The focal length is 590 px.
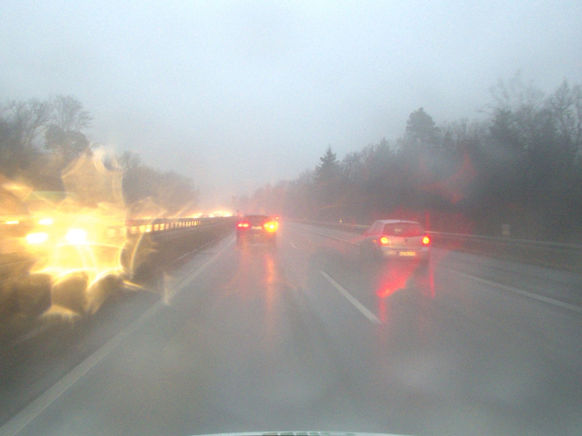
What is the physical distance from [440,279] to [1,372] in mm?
12478

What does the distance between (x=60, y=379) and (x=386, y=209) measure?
12.0m

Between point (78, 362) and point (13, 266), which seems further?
point (13, 266)

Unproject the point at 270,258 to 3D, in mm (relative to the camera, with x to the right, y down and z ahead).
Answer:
(-912, 1700, 25840)

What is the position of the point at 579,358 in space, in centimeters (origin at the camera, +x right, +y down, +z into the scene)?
(311, 144, 640)

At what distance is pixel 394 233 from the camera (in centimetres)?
1635

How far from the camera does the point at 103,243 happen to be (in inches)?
587

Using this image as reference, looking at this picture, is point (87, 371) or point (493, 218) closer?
point (87, 371)

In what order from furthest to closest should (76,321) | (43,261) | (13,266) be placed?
(43,261)
(13,266)
(76,321)

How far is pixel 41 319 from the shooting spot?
7675 millimetres

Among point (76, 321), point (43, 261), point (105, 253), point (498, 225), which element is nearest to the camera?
point (76, 321)

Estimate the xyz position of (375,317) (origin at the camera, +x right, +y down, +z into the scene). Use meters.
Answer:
(1.30, 1.47, 9.12)

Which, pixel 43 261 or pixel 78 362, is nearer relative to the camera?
pixel 78 362

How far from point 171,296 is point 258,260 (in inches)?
580

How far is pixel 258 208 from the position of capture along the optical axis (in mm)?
25837

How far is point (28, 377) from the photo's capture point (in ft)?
18.7

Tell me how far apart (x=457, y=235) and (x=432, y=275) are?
125 cm

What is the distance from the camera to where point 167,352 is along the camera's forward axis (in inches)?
255

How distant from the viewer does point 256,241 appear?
25.8 metres

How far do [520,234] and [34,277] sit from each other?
2031cm

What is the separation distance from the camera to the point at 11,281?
26.8 ft

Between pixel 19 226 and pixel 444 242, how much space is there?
11081 millimetres

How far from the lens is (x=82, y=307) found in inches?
320
